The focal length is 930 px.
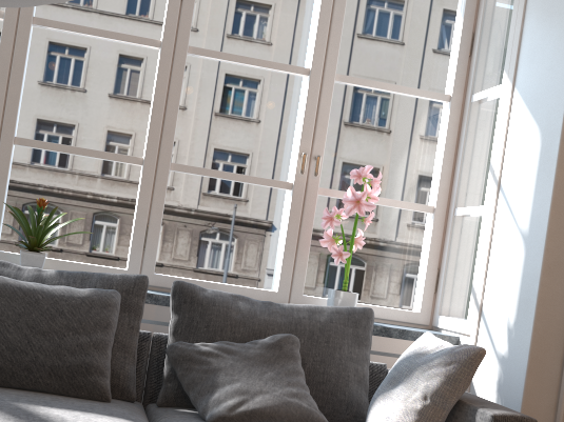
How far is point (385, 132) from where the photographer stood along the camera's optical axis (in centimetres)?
5452

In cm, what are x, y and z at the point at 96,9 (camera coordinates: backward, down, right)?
(-5865, -1264, -1168)

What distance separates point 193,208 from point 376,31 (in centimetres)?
1531

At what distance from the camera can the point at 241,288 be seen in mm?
4200

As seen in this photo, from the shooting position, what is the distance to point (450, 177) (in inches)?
175

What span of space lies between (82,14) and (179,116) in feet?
29.3

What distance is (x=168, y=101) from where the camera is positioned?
416cm

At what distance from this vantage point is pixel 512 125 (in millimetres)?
3930

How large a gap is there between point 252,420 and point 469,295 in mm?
26383

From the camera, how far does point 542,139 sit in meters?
3.66

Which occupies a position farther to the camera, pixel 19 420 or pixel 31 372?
pixel 31 372

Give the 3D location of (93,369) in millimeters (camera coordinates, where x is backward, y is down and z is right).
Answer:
(-3182, 552, -654)

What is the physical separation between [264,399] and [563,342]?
117cm

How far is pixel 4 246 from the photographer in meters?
57.7

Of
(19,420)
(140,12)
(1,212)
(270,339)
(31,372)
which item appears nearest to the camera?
(19,420)

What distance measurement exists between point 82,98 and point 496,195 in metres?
56.6

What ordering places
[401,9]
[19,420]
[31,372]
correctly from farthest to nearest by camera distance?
1. [401,9]
2. [31,372]
3. [19,420]

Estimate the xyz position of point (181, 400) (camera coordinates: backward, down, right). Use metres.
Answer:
(-3.37, 0.70, -0.37)

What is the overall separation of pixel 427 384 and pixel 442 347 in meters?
0.21

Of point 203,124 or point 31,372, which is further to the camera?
point 203,124

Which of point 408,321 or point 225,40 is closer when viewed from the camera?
point 408,321

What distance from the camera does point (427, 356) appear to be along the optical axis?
3166 mm

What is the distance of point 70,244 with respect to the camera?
57.8m
